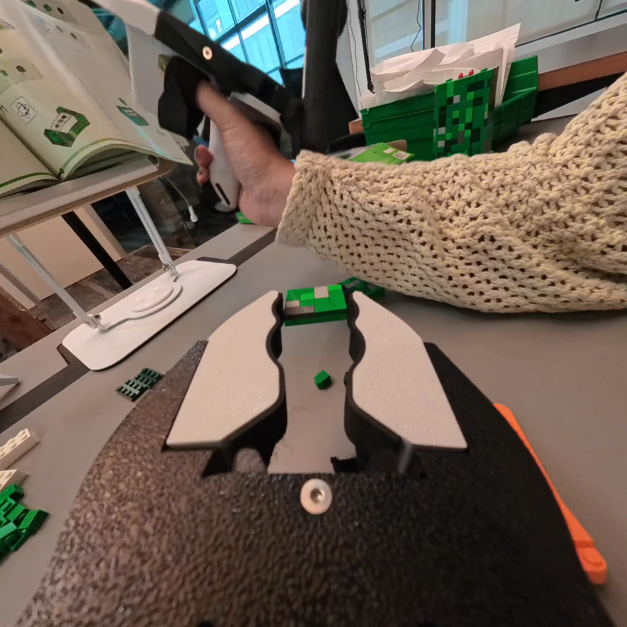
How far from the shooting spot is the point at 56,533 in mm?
167

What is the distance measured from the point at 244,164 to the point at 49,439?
0.292m

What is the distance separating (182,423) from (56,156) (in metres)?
0.340

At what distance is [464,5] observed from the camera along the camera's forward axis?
110.54 inches

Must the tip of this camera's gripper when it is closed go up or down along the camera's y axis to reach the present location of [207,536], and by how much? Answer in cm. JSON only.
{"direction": "down", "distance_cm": 4.7}

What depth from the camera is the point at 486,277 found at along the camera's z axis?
0.188 metres

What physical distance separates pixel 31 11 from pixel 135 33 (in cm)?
23.6

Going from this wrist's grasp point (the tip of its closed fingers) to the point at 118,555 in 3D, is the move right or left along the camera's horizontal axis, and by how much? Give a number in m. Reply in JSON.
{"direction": "left", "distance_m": 0.032}

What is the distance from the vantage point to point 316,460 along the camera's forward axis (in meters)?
0.161

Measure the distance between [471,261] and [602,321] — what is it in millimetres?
99

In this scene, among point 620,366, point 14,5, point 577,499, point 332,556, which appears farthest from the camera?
point 14,5

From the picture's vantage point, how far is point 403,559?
0.042 m

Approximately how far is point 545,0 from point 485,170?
4231 mm

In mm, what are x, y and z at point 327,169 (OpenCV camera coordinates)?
(10, -109, 201)

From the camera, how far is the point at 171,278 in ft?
1.442

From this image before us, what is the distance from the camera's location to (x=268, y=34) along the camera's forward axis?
4.031 m

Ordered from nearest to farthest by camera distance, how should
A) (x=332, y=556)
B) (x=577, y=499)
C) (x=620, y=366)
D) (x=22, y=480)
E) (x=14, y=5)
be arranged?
(x=332, y=556) < (x=577, y=499) < (x=620, y=366) < (x=22, y=480) < (x=14, y=5)

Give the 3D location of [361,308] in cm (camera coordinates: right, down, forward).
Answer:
(2.1, -0.2, 11.2)

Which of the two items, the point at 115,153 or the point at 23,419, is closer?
the point at 23,419

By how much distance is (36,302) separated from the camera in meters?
2.704

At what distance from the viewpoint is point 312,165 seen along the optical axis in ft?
0.643

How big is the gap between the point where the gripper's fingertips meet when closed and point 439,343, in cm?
12.0

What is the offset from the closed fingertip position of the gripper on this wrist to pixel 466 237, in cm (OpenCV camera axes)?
(10.6, -4.4, 3.9)

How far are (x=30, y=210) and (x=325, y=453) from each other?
0.342 m

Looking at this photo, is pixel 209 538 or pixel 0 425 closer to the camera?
pixel 209 538

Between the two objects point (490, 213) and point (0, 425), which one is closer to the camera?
point (490, 213)

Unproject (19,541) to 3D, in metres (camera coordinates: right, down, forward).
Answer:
(-0.184, 0.143, 0.164)
